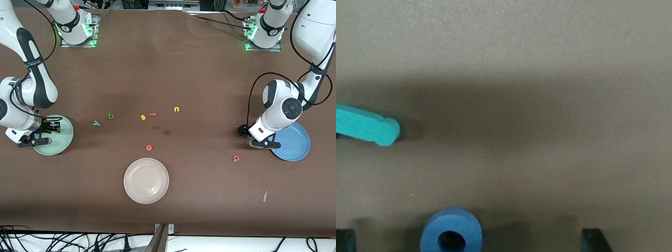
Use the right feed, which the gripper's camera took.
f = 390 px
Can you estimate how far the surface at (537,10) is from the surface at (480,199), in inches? My estimate is 3.1in.
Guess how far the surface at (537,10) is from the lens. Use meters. Around 0.149m.
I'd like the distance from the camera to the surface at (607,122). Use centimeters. Depth: 16.0cm.
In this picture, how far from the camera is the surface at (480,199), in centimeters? It's roughly 16.1cm from the lens.
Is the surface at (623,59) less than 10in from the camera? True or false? True
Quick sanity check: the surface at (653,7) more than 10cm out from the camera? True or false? True
